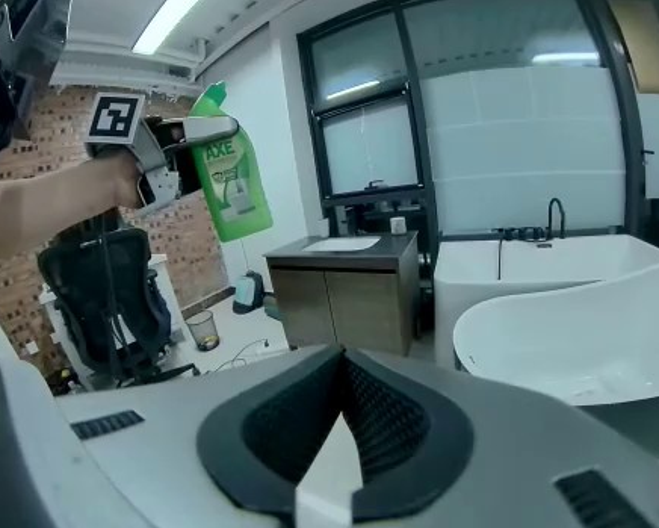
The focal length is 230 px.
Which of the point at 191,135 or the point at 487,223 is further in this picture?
the point at 487,223

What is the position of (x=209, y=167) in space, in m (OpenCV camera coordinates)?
(-0.161, -0.124, 0.268)

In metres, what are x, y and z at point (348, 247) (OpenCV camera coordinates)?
(0.095, -0.083, 1.142)

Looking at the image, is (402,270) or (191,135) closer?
(191,135)

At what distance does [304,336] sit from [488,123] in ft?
6.097

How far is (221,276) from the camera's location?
2.578 meters

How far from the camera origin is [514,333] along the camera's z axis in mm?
756

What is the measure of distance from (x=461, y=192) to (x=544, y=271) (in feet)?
2.613

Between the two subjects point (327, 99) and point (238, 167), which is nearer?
point (238, 167)

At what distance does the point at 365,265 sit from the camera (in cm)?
96.4

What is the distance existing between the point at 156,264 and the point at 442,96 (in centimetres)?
238.1

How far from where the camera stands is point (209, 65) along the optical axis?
1.754m

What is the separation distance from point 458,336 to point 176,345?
2.064 metres

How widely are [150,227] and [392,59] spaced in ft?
8.390

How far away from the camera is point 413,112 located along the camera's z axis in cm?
135.4

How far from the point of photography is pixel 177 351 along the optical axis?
1648mm

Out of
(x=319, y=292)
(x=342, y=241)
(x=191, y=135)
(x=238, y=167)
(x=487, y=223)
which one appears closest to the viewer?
(x=191, y=135)

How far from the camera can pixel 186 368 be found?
52.61 inches

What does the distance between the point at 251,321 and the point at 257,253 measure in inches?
25.64

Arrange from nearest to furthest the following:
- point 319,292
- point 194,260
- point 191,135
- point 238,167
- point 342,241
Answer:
point 191,135, point 238,167, point 319,292, point 342,241, point 194,260

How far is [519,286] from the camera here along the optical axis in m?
0.786

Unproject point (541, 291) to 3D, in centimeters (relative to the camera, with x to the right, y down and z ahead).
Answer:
(88.2, 14.1, 73.3)

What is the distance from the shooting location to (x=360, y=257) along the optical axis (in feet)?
3.170
